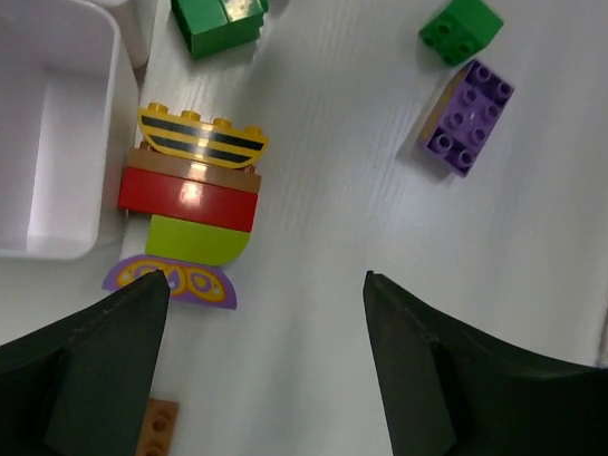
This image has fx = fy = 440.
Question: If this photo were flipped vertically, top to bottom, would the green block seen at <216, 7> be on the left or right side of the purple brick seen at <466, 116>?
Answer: Left

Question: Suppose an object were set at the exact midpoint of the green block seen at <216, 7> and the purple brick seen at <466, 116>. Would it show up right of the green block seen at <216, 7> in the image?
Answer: Yes

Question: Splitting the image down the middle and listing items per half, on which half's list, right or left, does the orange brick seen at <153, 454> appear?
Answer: Left

